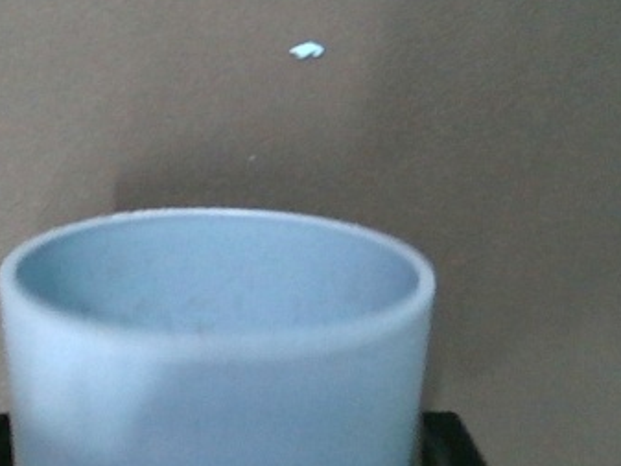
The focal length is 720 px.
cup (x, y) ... 214,419
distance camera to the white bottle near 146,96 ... not in the image
